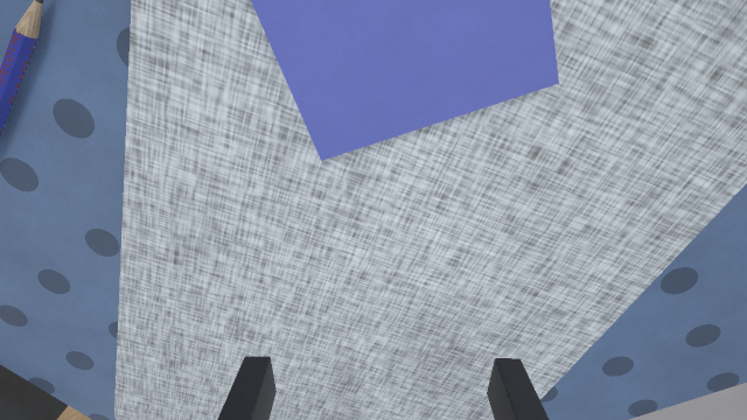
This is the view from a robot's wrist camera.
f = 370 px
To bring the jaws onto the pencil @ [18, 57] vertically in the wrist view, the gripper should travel 8.6 centimeters up.
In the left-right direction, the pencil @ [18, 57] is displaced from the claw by 15.4 centimeters left.
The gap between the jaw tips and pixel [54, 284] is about 22.8 centimeters.
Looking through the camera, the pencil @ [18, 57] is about 15.6 centimeters away.
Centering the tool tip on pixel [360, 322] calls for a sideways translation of 1.1 centimeters left.
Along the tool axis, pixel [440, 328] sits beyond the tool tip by 8.8 centimeters.
